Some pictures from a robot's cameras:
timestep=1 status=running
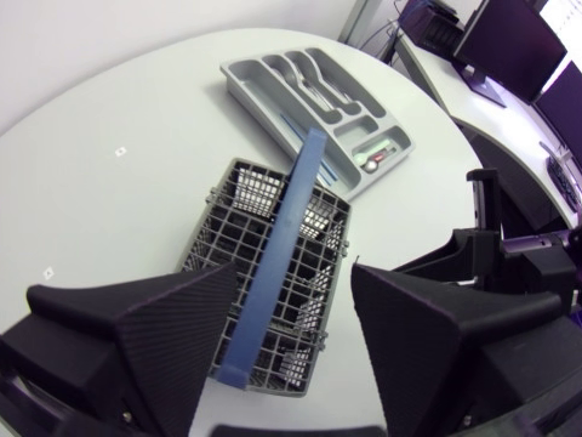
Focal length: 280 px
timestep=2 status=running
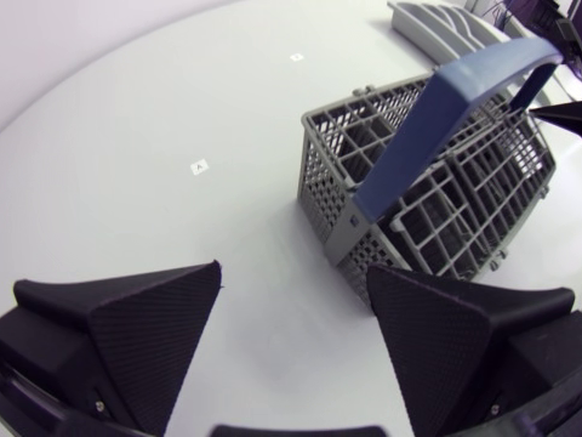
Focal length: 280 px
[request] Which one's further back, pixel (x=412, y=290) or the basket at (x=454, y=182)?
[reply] basket at (x=454, y=182)
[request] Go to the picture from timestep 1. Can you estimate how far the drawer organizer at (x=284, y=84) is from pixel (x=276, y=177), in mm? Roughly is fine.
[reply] 275
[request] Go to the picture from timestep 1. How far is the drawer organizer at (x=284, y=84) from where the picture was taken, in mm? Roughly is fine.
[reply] 485
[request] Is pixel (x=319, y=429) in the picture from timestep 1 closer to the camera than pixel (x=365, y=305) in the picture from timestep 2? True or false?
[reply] False
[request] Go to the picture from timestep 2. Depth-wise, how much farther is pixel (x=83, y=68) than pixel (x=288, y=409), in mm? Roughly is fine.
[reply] 159
